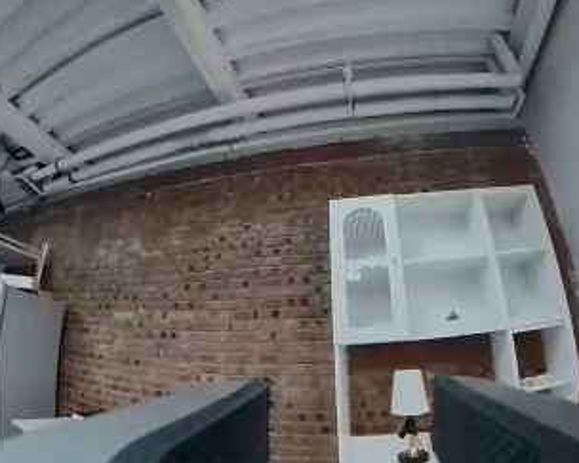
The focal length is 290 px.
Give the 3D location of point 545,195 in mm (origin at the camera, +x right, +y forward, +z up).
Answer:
(1487, 1274, 228)

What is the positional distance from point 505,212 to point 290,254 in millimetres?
1198

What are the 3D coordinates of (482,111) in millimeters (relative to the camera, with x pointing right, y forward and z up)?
(1149, 1435, 760)

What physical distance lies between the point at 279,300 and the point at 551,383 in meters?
1.359

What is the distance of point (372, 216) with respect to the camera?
1237 mm

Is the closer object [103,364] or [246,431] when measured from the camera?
[246,431]

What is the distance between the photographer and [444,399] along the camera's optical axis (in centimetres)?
7.9

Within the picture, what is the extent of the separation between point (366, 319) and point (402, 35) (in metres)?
1.625

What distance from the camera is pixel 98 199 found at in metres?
2.432

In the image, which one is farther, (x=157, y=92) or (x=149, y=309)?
(x=157, y=92)

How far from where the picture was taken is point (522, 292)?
107.1 centimetres

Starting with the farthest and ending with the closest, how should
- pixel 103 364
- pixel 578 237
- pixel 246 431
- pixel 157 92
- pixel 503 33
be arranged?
1. pixel 157 92
2. pixel 103 364
3. pixel 503 33
4. pixel 578 237
5. pixel 246 431

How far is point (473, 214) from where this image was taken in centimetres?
119.6

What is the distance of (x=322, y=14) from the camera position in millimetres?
1415

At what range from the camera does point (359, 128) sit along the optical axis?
1.677 metres

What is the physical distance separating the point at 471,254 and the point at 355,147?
1058 millimetres

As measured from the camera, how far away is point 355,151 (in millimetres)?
1793

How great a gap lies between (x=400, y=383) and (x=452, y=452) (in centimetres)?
114.3

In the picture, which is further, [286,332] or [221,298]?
[221,298]

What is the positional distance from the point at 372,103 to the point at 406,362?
1.412 metres

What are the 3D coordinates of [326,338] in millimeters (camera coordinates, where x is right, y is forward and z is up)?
(174, 1401, -541)

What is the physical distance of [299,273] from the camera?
1581mm

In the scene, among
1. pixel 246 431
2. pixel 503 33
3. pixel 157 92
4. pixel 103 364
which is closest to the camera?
pixel 246 431
